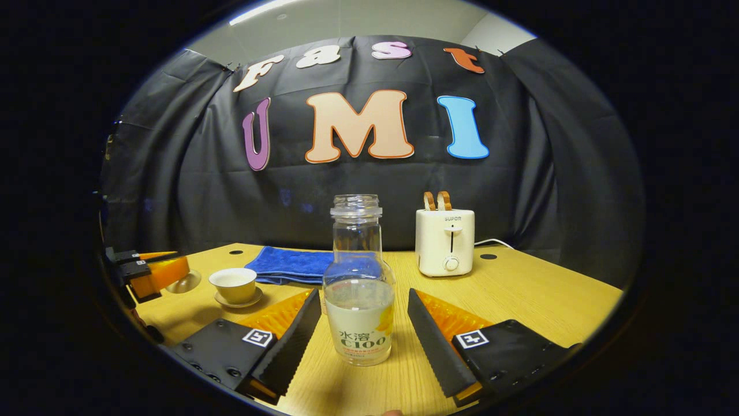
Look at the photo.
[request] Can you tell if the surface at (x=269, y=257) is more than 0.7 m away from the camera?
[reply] no
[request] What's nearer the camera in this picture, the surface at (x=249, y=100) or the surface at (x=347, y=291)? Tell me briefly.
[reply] The surface at (x=347, y=291), it seems.
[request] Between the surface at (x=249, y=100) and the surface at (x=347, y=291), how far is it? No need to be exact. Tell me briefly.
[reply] I'd say 1.05 m.
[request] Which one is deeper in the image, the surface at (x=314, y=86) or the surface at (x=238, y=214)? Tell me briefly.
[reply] The surface at (x=238, y=214), by depth.
